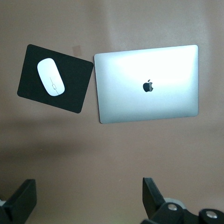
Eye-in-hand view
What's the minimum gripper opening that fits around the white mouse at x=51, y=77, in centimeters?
roughly 5.6 centimeters

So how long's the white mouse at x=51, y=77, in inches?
roughly 4.4 inches

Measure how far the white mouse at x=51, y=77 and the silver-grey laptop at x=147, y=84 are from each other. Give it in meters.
roughly 0.284 meters

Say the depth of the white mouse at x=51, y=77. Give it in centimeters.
roughly 52.8 centimeters

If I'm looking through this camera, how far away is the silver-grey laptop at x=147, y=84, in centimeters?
roughly 54.1 centimeters

